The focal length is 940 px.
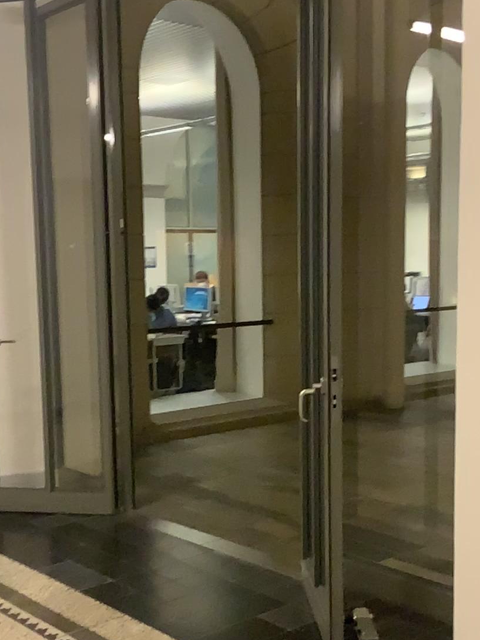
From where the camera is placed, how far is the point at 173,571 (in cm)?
450

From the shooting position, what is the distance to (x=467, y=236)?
3116 millimetres

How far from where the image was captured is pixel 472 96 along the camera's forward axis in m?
3.08

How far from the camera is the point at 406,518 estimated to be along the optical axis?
4.71m

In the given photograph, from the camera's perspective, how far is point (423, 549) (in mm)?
4356

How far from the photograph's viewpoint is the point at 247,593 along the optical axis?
4.18 meters

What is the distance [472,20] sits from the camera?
3.08m

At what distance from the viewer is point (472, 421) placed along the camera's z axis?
124 inches
